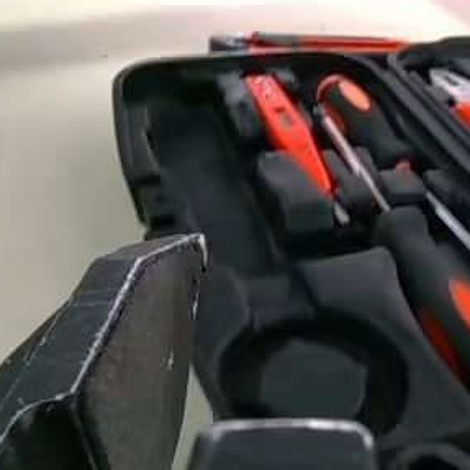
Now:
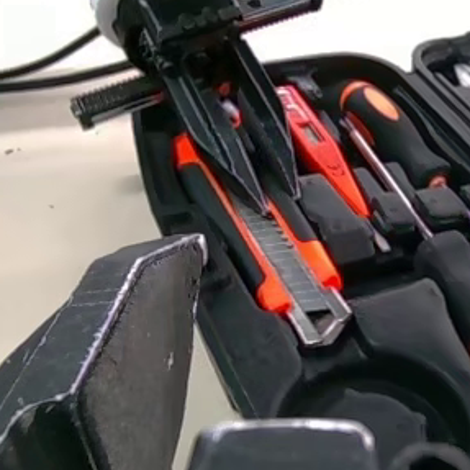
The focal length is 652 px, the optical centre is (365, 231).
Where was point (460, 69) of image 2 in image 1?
[435, 72]
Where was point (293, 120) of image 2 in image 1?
[268, 105]
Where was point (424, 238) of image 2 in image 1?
[383, 211]
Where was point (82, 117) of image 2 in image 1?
moved
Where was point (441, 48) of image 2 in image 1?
[418, 52]
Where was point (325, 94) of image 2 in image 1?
[302, 84]
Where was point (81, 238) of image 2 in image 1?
[47, 205]
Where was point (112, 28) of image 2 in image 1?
moved
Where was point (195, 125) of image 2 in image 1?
moved
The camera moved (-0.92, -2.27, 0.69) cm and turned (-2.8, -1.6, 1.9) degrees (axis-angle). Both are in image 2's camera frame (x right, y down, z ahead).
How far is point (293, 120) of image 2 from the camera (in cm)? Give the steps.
In image 1: (268, 105)
Lens distortion: small
Corrected for the turn = (268, 105) rotated by (2.8, 1.6, -1.9) degrees = (281, 75)
Disparity in y = 75 - 120 = -45 px
Pixels from centre = 75 - 231 = -156 px
Depth = (focal length · move down - pixels from centre · move ahead) / disparity = (652 · (-2.27) - (-156) · 0.69) / (-45) = (-1480.04 - (-107.64)) / (-45) = -1372.4 / (-45) = 30.5 cm
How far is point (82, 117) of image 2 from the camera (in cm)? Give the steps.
In image 1: it moved, so can't triangulate
Depth ≈ 26.4 cm
